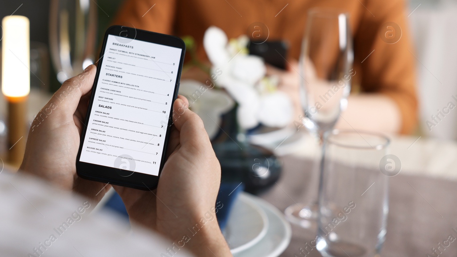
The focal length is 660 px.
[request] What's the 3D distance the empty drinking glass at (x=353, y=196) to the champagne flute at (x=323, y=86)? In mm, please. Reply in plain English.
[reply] Between the empty drinking glass at (x=353, y=196) and the champagne flute at (x=323, y=86), the distance is 152 mm.
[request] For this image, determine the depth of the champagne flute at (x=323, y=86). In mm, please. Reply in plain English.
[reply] Seen from the camera, the champagne flute at (x=323, y=86) lies at a depth of 737 mm.
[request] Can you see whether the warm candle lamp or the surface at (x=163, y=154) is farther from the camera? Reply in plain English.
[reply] Of the warm candle lamp and the surface at (x=163, y=154), the one farther from the camera is the warm candle lamp.
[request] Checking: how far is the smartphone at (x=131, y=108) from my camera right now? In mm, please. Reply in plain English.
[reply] From where the picture was taken, the smartphone at (x=131, y=108) is about 563 mm away.
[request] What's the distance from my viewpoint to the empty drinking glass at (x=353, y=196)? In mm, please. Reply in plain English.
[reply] The empty drinking glass at (x=353, y=196) sits 629 mm from the camera.
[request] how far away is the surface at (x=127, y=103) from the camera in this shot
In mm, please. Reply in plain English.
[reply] The camera is separated from the surface at (x=127, y=103) by 564 mm.
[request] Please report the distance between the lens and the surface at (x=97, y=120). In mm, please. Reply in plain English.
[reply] From where the picture was taken, the surface at (x=97, y=120) is about 571 mm away.
